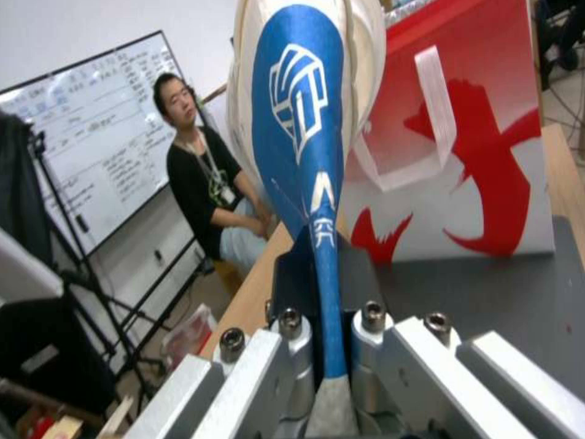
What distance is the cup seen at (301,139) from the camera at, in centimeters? Around 11.8 centimeters.
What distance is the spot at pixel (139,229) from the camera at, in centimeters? Around 243.3 centimeters.
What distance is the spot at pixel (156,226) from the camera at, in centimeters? Around 256.4 centimeters.
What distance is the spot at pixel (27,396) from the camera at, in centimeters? Around 173.8 centimeters.
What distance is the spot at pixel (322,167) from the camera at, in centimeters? Around 11.5 centimeters.
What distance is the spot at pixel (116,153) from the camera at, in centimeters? Around 219.1 centimeters.
